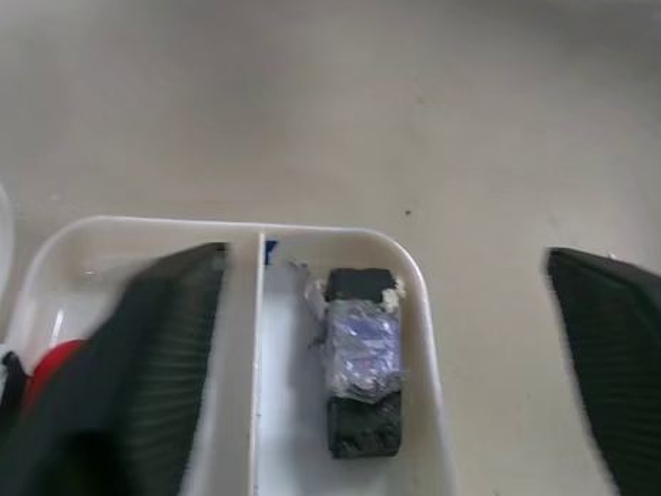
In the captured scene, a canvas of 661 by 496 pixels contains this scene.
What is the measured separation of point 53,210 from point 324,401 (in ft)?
0.283

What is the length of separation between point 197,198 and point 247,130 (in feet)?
0.095

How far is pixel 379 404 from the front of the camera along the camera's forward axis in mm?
136

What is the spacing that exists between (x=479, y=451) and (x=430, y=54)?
137 millimetres

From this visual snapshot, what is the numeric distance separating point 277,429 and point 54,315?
2.39 inches

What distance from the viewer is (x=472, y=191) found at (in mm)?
174

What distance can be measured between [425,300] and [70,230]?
0.304 feet

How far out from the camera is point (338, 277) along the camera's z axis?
0.149 metres

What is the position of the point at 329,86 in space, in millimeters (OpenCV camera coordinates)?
(0, -55, 187)

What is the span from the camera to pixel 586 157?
191mm

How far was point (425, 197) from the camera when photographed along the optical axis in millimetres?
171

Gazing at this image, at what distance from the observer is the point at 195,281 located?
0.087 metres

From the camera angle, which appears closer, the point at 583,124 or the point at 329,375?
the point at 329,375

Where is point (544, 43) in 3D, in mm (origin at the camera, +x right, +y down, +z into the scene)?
(85, -81, 215)

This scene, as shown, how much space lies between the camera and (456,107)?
0.628 feet

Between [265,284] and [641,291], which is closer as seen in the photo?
[641,291]

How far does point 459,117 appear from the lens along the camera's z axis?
0.189 m

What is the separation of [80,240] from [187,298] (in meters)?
0.076

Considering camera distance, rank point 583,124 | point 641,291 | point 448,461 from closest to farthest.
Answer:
point 641,291
point 448,461
point 583,124

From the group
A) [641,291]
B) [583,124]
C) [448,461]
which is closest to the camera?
[641,291]

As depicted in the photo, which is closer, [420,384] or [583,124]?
[420,384]

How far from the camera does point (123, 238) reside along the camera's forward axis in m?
0.147

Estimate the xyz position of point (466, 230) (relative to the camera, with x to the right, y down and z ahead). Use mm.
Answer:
(41, -5, 166)
